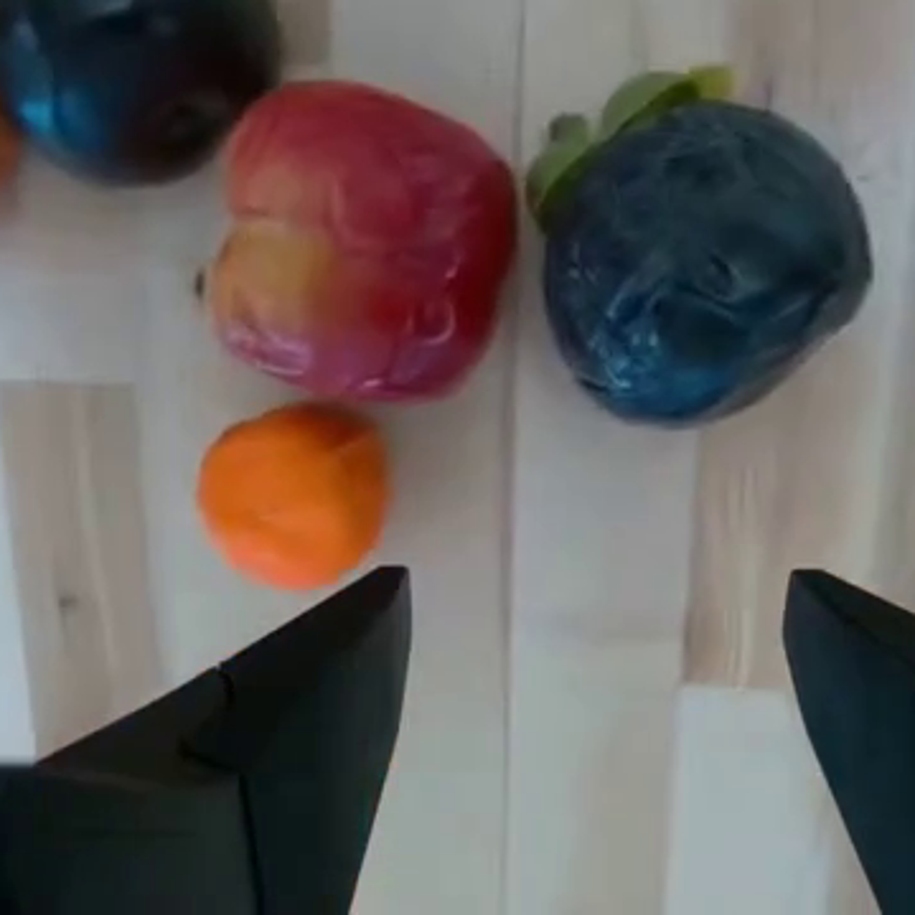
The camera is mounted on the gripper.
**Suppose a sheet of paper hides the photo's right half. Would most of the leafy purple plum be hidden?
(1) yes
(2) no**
(1)

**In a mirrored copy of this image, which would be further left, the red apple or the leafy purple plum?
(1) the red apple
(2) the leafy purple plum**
(2)

